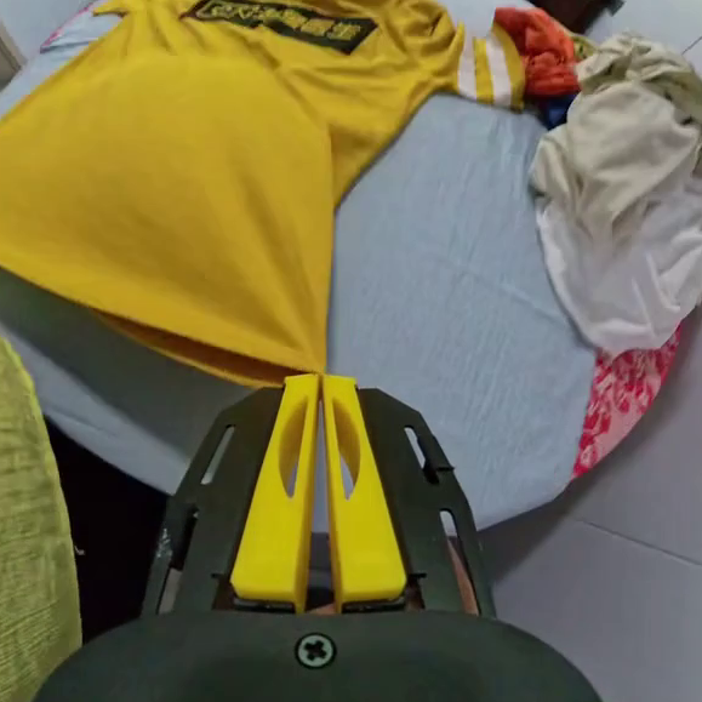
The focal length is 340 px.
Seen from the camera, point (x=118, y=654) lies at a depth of 3.2 cm.
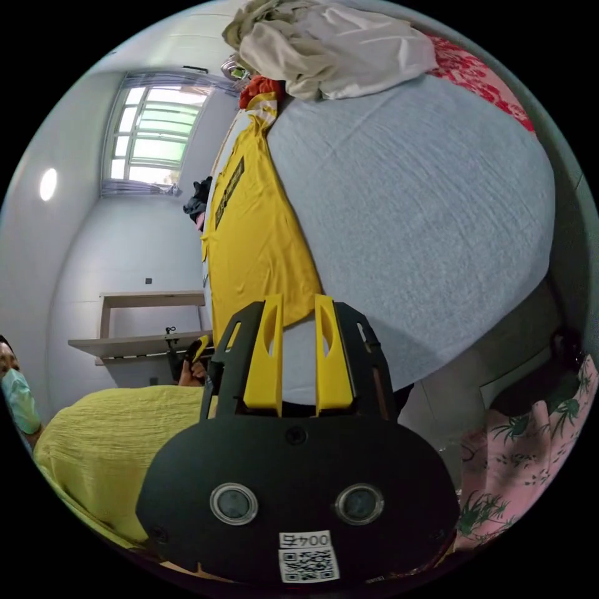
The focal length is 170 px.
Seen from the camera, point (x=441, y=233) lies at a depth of 12.3 cm.
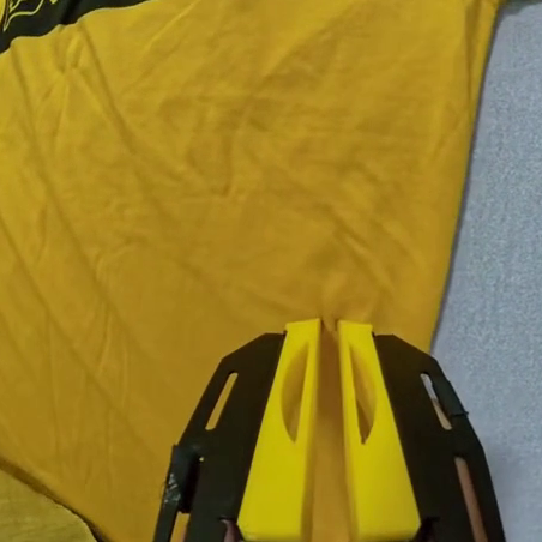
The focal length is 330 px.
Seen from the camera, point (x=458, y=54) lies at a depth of 14.8 cm.
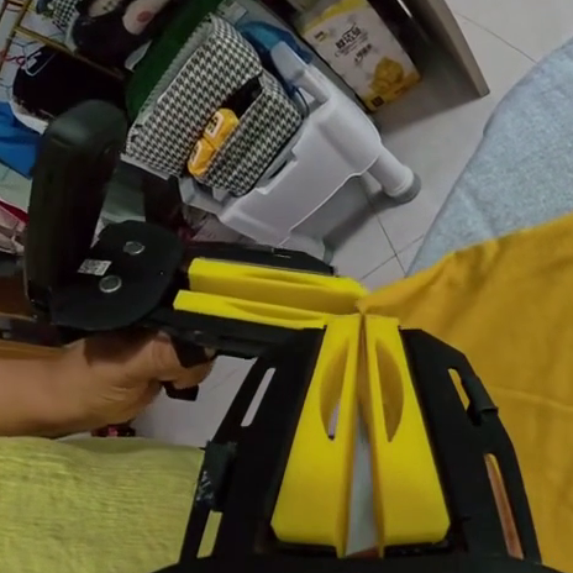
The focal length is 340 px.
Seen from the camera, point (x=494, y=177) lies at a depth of 26.1 cm.
